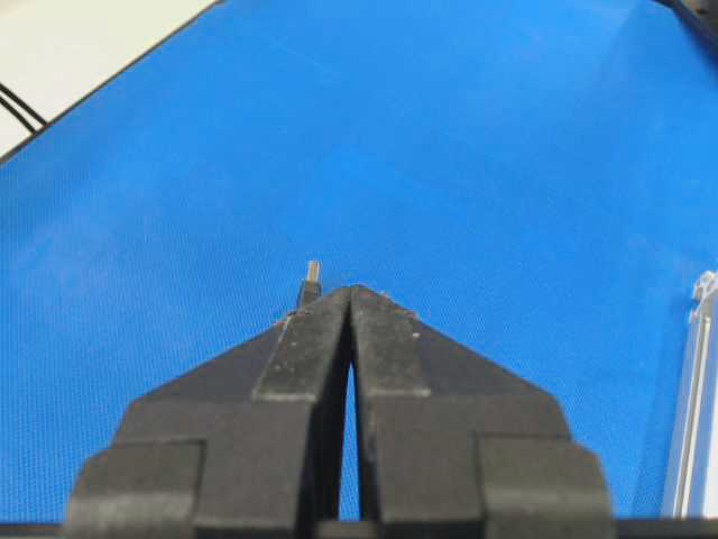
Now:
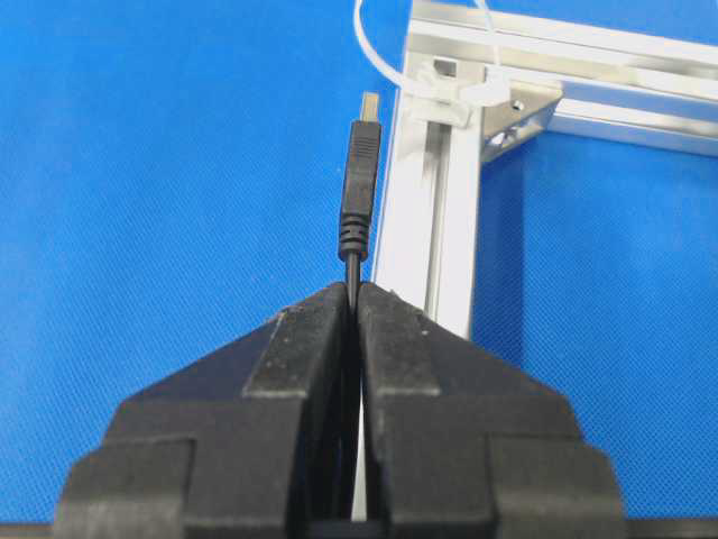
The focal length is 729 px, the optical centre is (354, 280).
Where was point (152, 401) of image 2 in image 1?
on the gripper
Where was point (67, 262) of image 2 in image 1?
hidden
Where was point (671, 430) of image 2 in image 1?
out of view
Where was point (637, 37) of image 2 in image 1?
out of view
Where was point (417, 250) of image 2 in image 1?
out of view
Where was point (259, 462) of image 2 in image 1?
on the gripper
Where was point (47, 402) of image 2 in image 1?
hidden
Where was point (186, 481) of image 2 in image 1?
on the gripper
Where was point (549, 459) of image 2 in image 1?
on the gripper
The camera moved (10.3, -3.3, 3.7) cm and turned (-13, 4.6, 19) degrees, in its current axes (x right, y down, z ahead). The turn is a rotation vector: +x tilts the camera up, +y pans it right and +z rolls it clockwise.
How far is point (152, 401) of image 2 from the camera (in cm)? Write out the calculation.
Match in image 1: it moves with the camera, so can't triangulate
Depth ≈ 8.1 cm
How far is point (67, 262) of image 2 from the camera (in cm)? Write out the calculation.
Match in image 1: hidden, so can't triangulate
Depth ≈ 23.9 cm
